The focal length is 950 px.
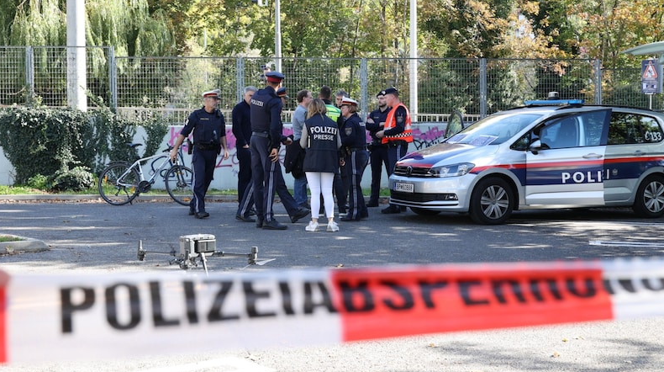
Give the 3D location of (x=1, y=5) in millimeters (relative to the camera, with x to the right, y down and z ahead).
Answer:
(-9472, -5163, 27078)

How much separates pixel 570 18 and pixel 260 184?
28414mm

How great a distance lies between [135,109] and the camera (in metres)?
19.6

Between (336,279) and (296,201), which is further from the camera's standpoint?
(296,201)

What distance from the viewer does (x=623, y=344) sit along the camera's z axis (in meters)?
6.09

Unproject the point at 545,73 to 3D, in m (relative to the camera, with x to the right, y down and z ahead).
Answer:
(4.72, -2.48, 20.88)

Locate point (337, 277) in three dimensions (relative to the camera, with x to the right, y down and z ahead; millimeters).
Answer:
(20, 329, 3412)

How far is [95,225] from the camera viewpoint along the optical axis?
41.9ft

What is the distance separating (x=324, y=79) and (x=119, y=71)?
433 centimetres

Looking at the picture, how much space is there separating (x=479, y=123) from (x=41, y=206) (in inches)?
288

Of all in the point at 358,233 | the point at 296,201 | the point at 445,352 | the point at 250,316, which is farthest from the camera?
the point at 296,201

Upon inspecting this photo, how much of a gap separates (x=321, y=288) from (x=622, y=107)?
11.2 meters

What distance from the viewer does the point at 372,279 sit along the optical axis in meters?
3.45

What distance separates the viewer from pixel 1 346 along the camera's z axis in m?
2.90

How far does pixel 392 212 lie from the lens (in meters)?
14.3

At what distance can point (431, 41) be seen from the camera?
42.8 m

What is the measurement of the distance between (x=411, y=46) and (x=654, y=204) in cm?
1860

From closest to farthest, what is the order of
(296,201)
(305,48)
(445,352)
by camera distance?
1. (445,352)
2. (296,201)
3. (305,48)

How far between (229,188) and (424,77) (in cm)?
499

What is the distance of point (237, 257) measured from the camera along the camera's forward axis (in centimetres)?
962

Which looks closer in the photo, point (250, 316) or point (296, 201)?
point (250, 316)

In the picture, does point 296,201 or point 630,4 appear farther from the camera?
point 630,4

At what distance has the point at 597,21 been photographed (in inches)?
1312
